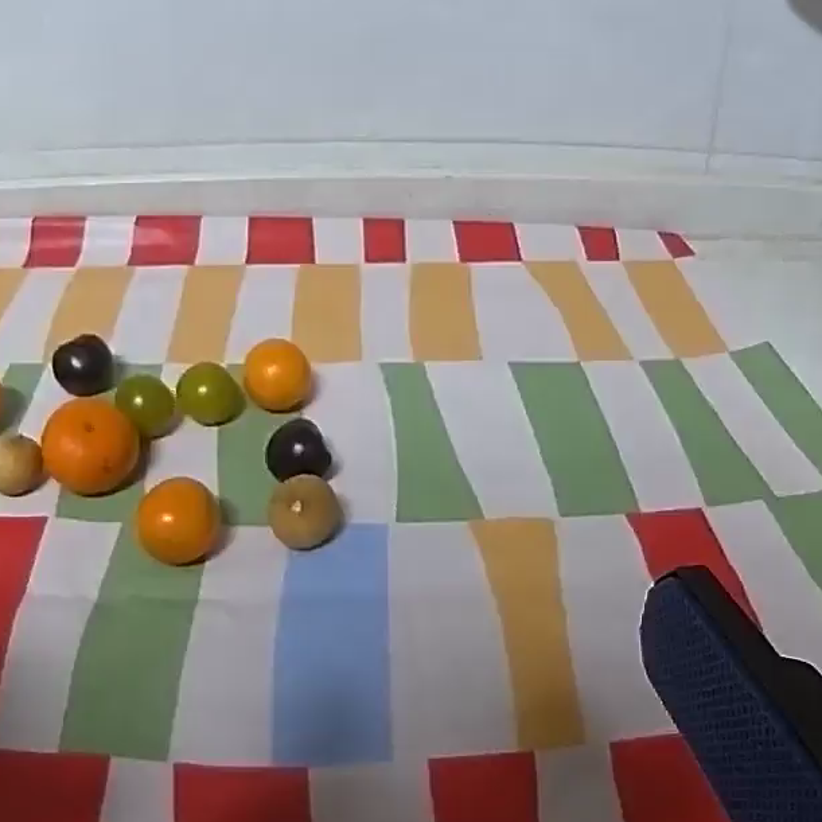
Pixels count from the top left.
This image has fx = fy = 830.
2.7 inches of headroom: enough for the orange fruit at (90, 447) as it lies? yes
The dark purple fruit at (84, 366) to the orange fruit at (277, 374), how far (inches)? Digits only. 4
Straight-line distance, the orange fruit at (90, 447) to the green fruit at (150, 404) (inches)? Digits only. 2
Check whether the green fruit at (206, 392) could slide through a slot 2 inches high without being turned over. yes
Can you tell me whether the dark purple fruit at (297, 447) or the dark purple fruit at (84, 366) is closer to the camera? dark purple fruit at (297, 447)
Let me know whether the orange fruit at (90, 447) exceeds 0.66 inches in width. yes
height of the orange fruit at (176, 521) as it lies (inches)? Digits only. 1
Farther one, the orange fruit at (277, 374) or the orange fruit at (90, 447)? orange fruit at (277, 374)
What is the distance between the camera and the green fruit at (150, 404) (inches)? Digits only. 14
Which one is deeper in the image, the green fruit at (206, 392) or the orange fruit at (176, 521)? green fruit
